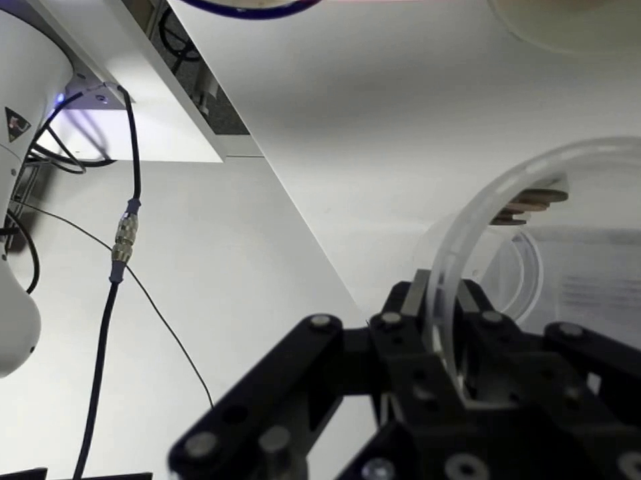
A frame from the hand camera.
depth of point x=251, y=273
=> about 200.6 cm
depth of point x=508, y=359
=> about 10.2 cm
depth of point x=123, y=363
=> about 191.4 cm
